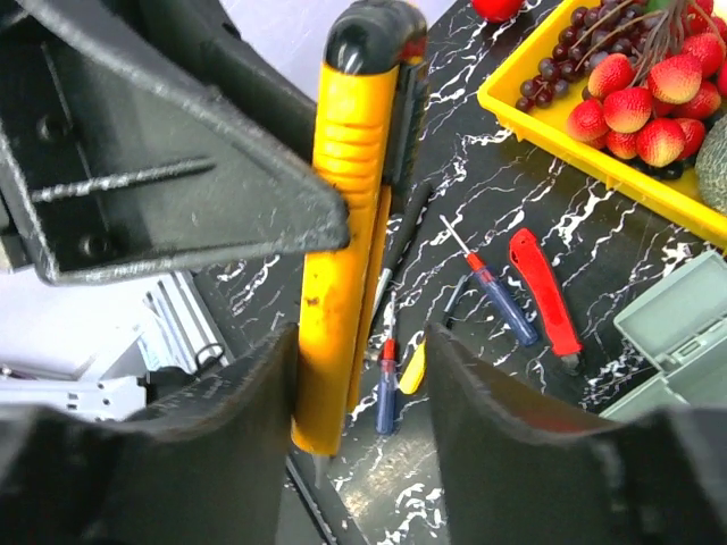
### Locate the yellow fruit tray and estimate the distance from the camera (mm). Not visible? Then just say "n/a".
(591, 159), 439 millimeters

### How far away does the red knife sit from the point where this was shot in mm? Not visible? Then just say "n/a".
approximately 452 millimeters

